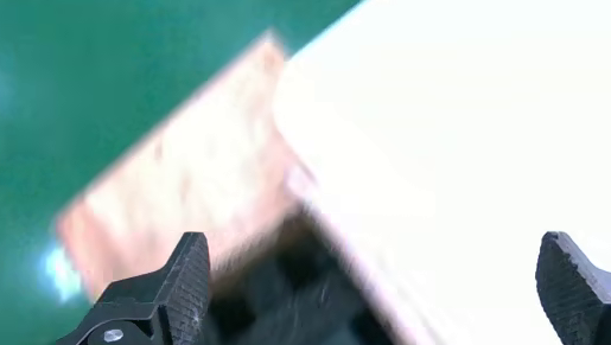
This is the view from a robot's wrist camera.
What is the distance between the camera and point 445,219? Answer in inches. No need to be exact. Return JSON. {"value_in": 16}
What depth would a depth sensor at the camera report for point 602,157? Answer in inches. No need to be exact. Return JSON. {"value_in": 15}
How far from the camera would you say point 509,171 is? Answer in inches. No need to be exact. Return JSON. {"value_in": 15}
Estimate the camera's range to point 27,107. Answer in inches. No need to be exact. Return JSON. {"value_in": 19}
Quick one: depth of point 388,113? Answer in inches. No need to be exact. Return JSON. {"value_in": 16}
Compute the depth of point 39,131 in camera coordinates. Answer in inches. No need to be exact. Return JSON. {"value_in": 19}
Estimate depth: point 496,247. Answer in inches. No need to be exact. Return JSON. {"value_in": 15}
